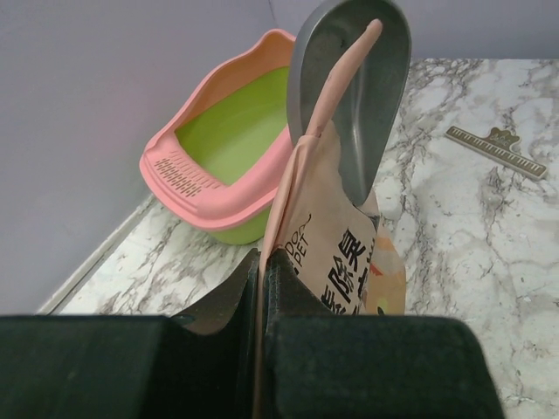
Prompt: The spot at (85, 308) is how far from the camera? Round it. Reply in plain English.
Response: Along the camera's viewing axis, the spot at (85, 308) is 49 cm out.

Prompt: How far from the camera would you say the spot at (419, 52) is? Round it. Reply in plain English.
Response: The range from the camera to the spot at (419, 52) is 73 cm.

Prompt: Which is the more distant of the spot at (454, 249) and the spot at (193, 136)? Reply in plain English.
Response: Of the two, the spot at (454, 249) and the spot at (193, 136), the farther is the spot at (193, 136).

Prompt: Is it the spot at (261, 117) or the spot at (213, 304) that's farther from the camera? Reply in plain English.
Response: In terms of distance to the camera, between the spot at (261, 117) and the spot at (213, 304) the larger belongs to the spot at (261, 117).

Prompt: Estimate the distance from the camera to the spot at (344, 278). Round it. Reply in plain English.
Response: The range from the camera to the spot at (344, 278) is 18 cm.

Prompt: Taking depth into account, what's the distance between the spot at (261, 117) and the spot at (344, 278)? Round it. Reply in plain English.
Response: distance from the spot at (261, 117) to the spot at (344, 278) is roughly 54 cm

